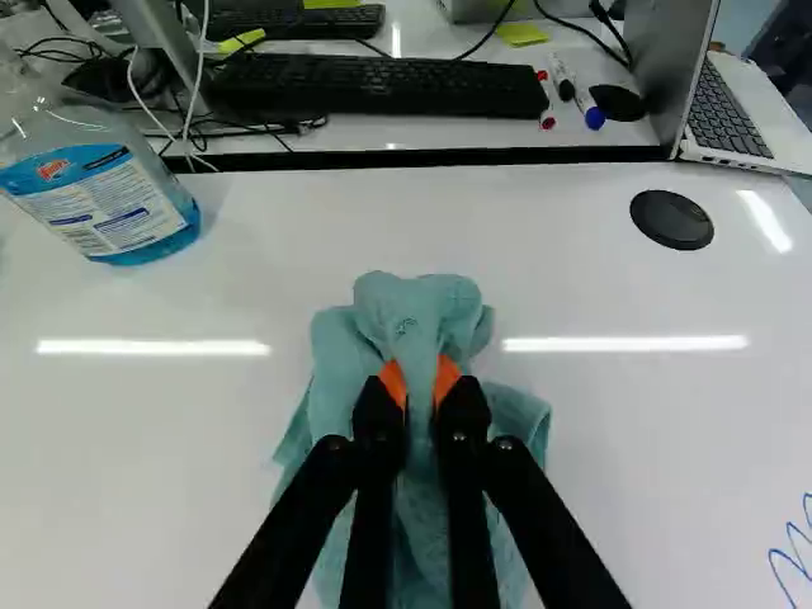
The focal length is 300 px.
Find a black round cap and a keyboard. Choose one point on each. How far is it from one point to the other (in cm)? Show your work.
Black round cap: pixel (671, 220), depth ≈ 33.1 cm
Keyboard: pixel (381, 86), depth ≈ 38.2 cm
Difference across the image ≈ 37.5 cm
Depth difference = 38.2 − 33.1 = 5.1 cm
Total distance = √(difference across the image² + depth difference²) = √(37.5² + 5.1²) = 37.8 cm
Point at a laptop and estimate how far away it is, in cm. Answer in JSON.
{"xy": [722, 108], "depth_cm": 40.6}
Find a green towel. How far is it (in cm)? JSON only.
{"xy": [418, 316], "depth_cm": 15.1}
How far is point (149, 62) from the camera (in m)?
0.325
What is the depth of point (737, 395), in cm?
24.5
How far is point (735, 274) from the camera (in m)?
0.300
